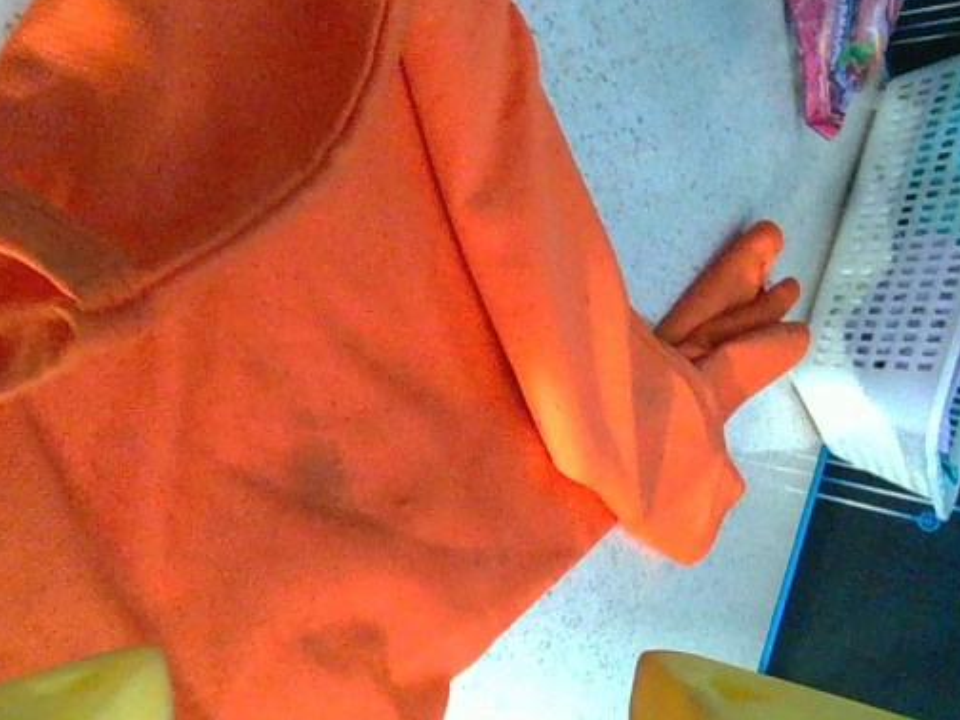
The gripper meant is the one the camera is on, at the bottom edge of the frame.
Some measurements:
Is my end effector aligned on the orange cloth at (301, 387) inside 2 cm? Return a boolean. False
how far is the orange cloth in front of gripper along the direction its pointing
A rough figure will do. 13 cm.
